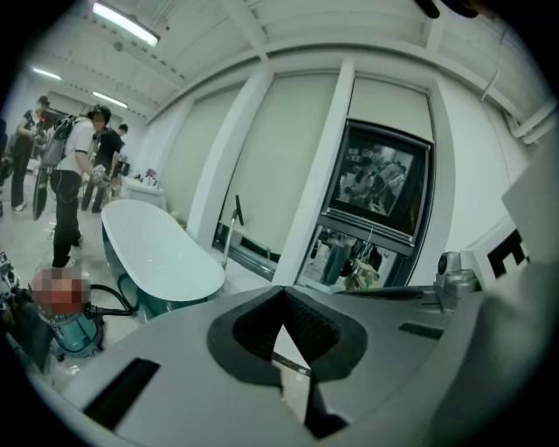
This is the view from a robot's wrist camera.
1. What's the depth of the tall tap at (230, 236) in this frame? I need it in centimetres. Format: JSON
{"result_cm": 94.5}
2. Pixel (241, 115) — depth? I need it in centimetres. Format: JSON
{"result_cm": 104.2}
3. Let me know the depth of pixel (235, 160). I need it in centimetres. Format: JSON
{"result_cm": 118.9}
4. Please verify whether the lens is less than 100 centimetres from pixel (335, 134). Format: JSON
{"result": true}
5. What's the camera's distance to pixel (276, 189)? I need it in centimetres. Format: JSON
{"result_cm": 101.7}
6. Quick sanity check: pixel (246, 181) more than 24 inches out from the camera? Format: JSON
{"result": true}
